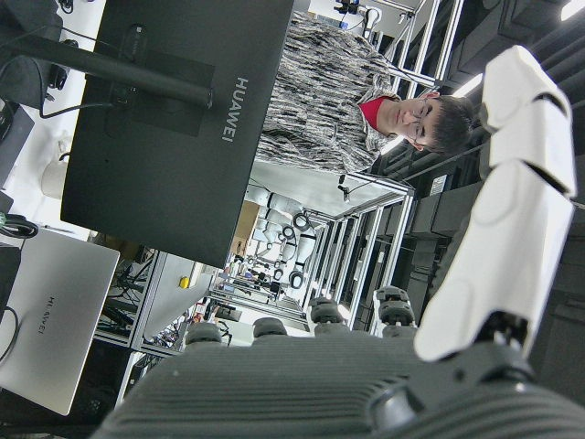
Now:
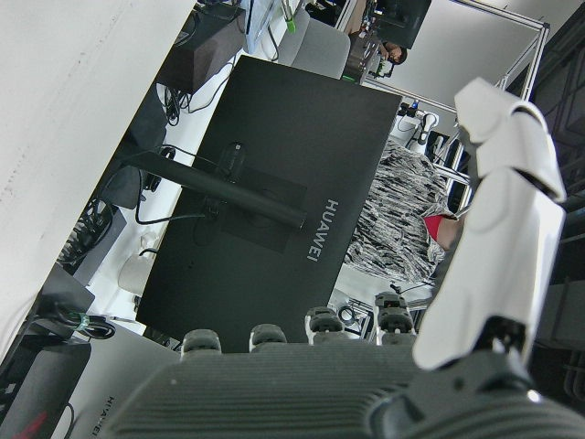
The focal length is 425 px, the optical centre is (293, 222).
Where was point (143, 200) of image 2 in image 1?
[49, 99]
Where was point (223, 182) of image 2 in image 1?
[121, 63]
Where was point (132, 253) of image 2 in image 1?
[51, 159]
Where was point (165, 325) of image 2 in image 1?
[91, 223]
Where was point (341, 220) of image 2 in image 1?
[253, 98]
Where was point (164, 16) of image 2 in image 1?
out of view
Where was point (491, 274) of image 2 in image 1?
moved
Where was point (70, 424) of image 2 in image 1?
[16, 328]
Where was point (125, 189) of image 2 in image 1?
[25, 85]
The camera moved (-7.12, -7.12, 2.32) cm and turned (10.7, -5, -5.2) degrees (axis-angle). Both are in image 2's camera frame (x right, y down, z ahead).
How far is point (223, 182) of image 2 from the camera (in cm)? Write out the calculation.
Match in image 1: (121, 63)
Lens distortion: small
With the camera's turn undone = (121, 63) rotated by (-10.7, 5, 5.2) degrees = (181, 140)
Disparity in x = 181 - 223 = -42 px
Pixels from centre = 181 - 293 = -112 px
Depth = (focal length * move right - pixels from centre * move ahead) / disparity = (425 * (-7.12) - (-112) * 2.32) / (-42) = (-3026 - (-259.84)) / (-42) = -2766.16 / (-42) = 65.9 cm
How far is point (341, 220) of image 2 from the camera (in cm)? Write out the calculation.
Match in image 1: (253, 98)
Lens distortion: small
With the camera's turn undone = (253, 98) rotated by (-10.7, 5, 5.2) degrees = (298, 179)
Disparity in x = 298 - 341 = -43 px
Pixels from centre = 298 - 293 = 5 px
Depth = (focal length * move right - pixels from centre * move ahead) / disparity = (425 * (-7.12) - 5 * 2.32) / (-43) = (-3026 - 11.6) / (-43) = -3037.6 / (-43) = 70.6 cm
